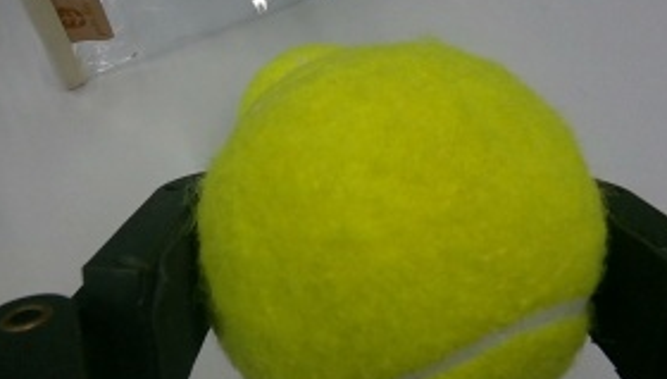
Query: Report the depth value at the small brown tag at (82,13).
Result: 0.21 meters
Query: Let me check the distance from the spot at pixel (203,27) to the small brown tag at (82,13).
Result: 0.07 meters
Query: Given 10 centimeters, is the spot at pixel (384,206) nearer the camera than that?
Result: Yes
